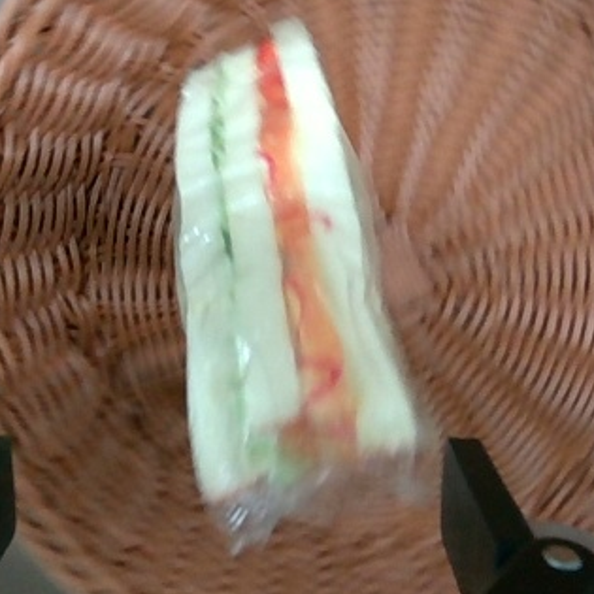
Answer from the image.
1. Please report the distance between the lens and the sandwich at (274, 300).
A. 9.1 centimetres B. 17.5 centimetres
B.
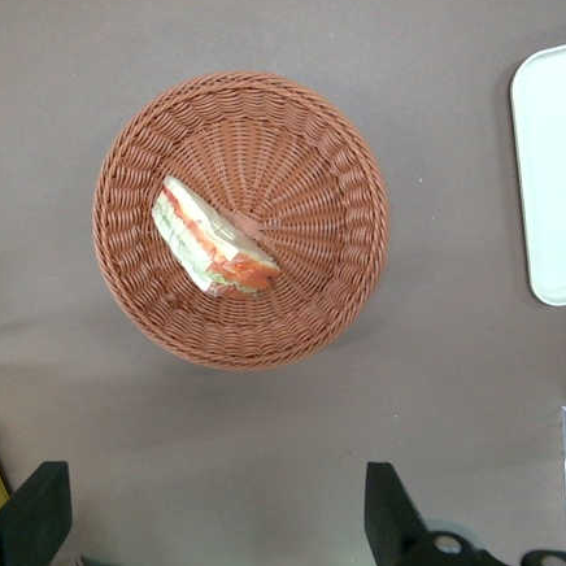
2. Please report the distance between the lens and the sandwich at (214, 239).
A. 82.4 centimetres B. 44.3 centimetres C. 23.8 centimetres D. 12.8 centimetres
B.
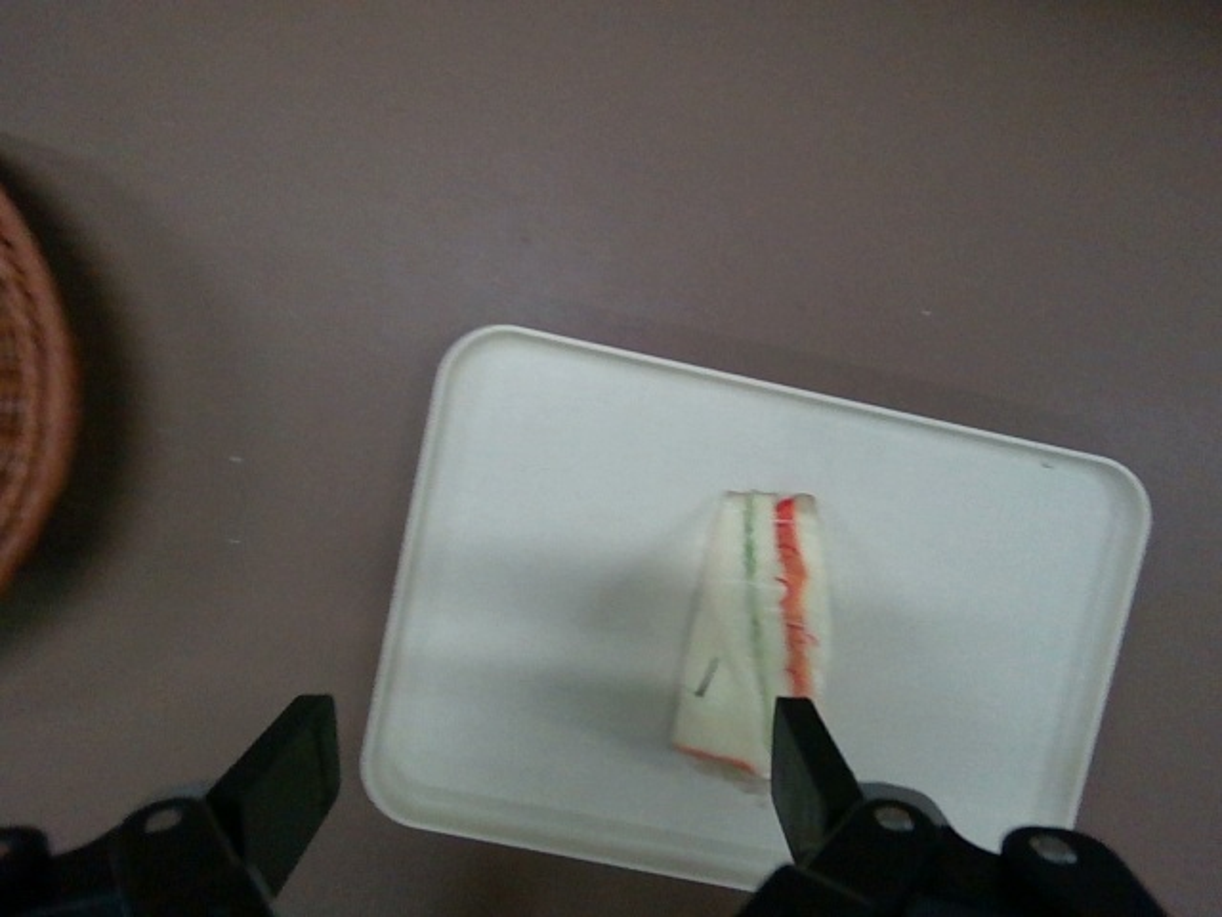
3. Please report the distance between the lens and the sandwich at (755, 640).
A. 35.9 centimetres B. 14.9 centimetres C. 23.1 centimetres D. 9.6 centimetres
A.
